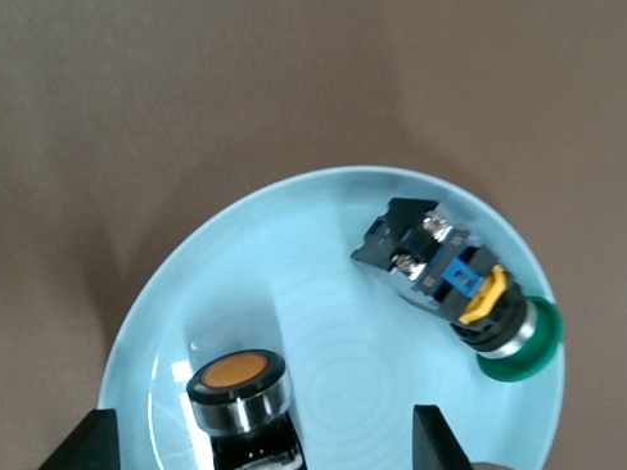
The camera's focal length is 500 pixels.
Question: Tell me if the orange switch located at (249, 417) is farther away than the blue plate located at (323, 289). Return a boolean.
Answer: false

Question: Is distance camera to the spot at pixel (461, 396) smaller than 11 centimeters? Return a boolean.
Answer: false

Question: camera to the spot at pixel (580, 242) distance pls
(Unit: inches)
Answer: Close to 9.0 inches.

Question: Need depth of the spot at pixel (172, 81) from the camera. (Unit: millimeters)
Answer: About 171 millimeters.

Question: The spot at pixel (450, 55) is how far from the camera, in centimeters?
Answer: 19.8 centimeters, roughly.

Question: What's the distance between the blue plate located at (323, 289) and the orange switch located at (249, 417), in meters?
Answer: Best guess: 0.057 meters.

